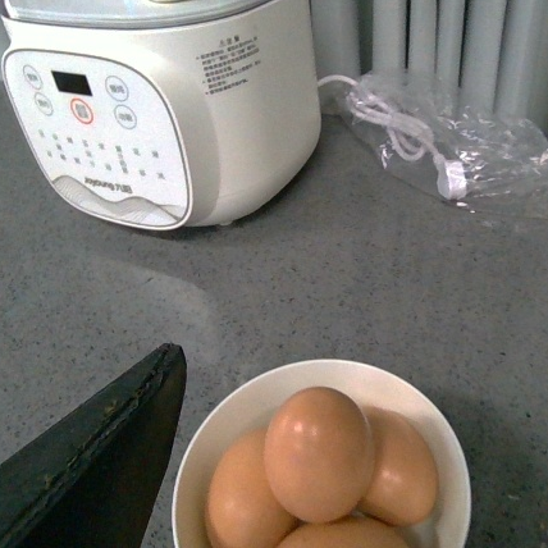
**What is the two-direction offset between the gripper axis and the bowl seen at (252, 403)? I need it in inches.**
2.0 inches to the left, 4.5 inches down

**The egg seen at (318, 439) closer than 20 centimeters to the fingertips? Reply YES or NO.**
YES

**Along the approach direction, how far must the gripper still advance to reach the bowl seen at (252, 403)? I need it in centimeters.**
~9.5 centimeters

